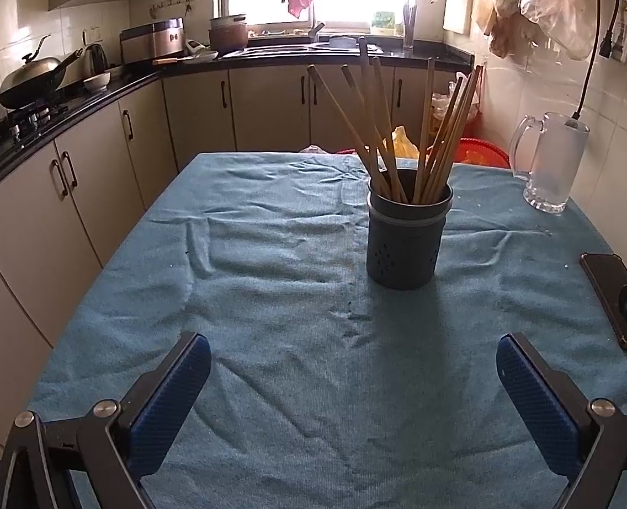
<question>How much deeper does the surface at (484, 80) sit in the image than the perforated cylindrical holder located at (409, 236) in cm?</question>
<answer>77.6 centimetres</answer>
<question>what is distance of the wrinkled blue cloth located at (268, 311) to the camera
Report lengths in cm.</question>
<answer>32.6 centimetres</answer>
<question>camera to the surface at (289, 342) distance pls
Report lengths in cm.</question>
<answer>29.8 centimetres</answer>
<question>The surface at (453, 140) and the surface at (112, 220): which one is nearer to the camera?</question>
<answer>The surface at (453, 140)</answer>
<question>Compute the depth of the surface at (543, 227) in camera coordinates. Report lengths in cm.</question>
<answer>41.8 centimetres</answer>
